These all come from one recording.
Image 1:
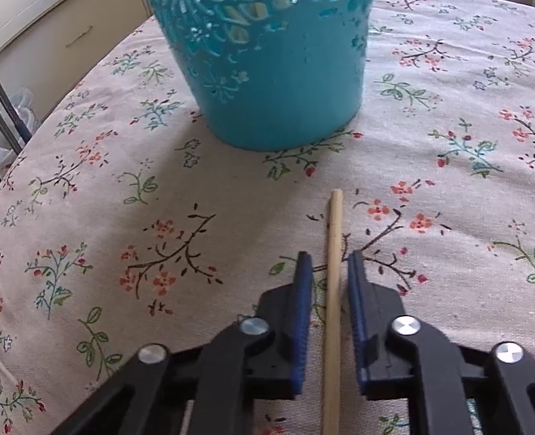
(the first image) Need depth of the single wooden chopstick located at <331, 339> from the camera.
11.3 cm.
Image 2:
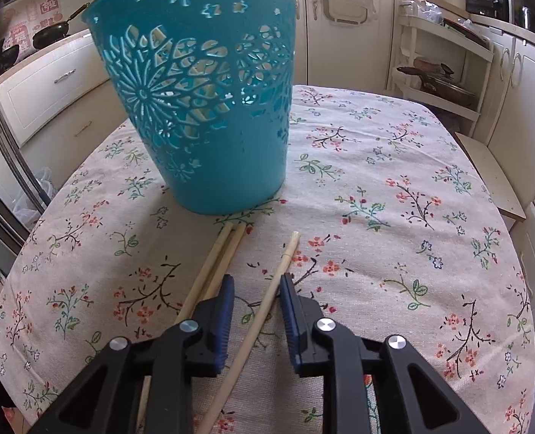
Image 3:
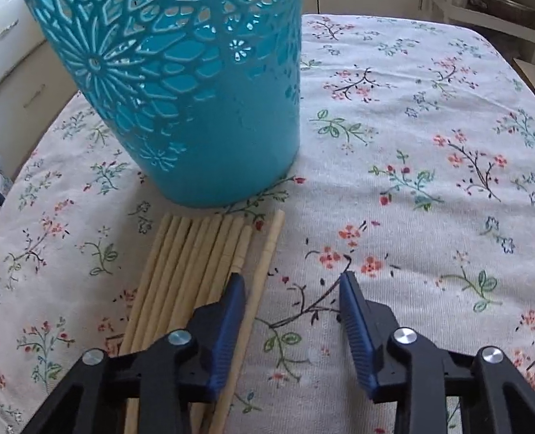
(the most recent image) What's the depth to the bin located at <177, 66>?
8.5 cm.
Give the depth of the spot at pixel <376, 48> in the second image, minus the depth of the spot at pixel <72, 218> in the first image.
52.8 cm.
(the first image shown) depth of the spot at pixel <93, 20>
102.2 cm.
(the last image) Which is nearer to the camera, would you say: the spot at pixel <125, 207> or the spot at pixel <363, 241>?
The spot at pixel <363, 241>.
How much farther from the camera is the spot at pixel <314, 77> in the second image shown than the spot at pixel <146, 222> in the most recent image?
74.1 cm.
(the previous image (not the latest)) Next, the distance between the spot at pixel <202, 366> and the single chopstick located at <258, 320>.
5.5 cm.
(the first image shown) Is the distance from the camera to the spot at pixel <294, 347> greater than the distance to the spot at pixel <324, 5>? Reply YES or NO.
NO.
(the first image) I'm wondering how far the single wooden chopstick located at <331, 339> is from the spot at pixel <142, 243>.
9.9 cm.
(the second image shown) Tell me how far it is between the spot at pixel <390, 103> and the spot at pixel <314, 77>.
76.7 cm.
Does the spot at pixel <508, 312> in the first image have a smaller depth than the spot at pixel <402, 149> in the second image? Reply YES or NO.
YES.
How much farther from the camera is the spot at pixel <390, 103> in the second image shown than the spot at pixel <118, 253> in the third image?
13.4 cm.
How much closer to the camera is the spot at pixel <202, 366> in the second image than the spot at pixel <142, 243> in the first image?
9.4 cm.
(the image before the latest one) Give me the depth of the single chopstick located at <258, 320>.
11.4 cm.
